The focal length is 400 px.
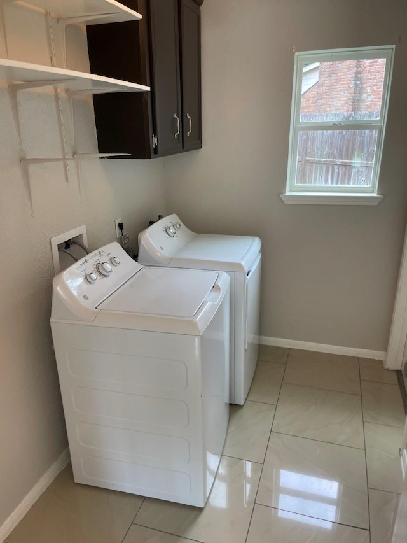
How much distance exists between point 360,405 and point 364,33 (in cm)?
209

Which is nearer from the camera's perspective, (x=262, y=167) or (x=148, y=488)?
(x=148, y=488)

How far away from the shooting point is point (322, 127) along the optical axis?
2500 mm

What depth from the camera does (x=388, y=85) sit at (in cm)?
229

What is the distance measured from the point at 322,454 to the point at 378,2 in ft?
7.81

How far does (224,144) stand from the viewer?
8.59 feet

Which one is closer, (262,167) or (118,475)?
(118,475)

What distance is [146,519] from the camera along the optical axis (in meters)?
1.67

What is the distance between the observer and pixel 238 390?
7.45ft

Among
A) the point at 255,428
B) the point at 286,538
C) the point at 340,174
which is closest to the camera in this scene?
the point at 286,538

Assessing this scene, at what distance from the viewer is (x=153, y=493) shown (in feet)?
5.71

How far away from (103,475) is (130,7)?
205 centimetres

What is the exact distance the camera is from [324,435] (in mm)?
2102

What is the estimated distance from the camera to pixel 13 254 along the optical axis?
5.02ft

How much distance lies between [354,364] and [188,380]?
5.39ft

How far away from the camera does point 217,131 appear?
103 inches

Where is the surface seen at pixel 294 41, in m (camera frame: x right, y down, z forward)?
(0.53, -1.34, 2.32)

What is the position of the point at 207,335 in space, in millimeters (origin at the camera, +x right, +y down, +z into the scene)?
(16, 246, 1544)

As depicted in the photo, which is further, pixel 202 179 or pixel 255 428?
pixel 202 179

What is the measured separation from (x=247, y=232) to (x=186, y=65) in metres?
1.09

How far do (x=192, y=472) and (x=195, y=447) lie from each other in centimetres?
13

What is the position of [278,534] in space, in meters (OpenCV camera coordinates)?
(0.30, 1.05, 1.59)

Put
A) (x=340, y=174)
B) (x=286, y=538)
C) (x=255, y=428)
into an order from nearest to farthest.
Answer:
(x=286, y=538) → (x=255, y=428) → (x=340, y=174)
